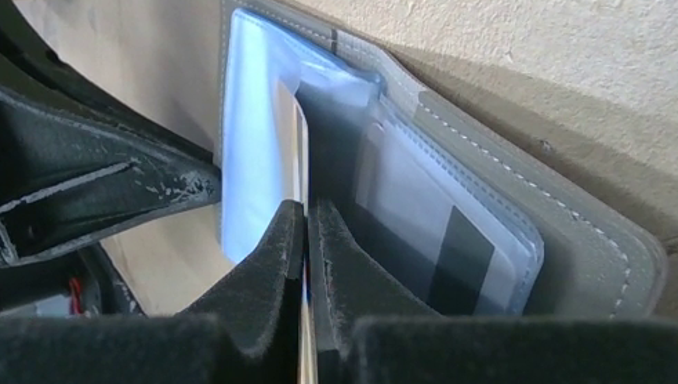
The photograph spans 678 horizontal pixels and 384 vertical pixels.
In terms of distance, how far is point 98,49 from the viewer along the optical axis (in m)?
0.338

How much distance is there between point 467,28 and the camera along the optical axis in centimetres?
12.4

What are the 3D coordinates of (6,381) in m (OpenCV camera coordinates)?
(-0.018, 0.010, 0.032)

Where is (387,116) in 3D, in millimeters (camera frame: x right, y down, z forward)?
(11, -18, 143)

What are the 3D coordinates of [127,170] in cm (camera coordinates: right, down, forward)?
(-7.6, -0.8, 21.3)

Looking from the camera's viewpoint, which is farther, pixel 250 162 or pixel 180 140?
pixel 180 140

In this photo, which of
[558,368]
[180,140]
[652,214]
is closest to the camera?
[558,368]

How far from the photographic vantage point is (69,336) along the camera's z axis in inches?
1.31

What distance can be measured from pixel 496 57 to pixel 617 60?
2.5 centimetres

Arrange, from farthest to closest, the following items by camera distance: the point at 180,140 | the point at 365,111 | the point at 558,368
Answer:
the point at 180,140
the point at 365,111
the point at 558,368

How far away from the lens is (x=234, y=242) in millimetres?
216

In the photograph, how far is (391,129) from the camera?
142mm

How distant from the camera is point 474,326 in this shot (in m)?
0.035

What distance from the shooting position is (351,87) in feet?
0.486

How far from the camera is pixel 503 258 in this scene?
0.120 metres

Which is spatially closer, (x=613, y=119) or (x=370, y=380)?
(x=370, y=380)

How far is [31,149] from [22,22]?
51 millimetres

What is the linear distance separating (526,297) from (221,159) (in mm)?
130

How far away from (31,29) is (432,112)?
169mm

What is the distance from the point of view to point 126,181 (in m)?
0.216

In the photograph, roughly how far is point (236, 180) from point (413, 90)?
85mm

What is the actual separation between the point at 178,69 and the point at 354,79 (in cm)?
12.8

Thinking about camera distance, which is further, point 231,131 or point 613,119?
point 231,131
